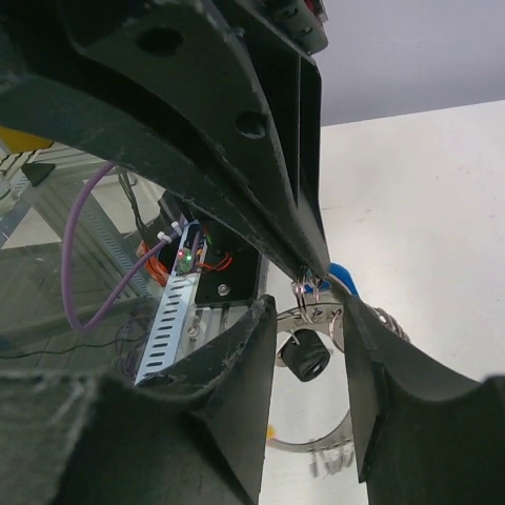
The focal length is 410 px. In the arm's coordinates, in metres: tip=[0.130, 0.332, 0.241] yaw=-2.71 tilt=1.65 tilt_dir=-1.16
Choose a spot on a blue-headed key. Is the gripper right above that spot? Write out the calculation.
Blue-headed key: at (342, 279)
Going straight down, the gripper lands at: (310, 303)
Gap right in the picture ~ 0.011 m
Gap up in the picture ~ 0.020 m
Picture right, in the arm's axes = (cos(yaw), sin(yaw)) = (cos(-2.71), sin(-2.71)) = (-0.908, -0.418)
Picture up, in the arm's axes = (-sin(yaw), cos(yaw)) = (0.418, -0.908)
Move = gap right * picture right + gap up * picture up = 0.011 * (-0.908, -0.418) + 0.020 * (0.418, -0.908) = (-0.002, -0.023) m
Target = tip + move = (0.130, 0.332) + (-0.002, -0.023) = (0.128, 0.309) m
Length of the move = sqrt((-0.002)**2 + (-0.023)**2) = 0.023 m
Lined up (within 0.02 m)? 0.023 >= 0.02, so no
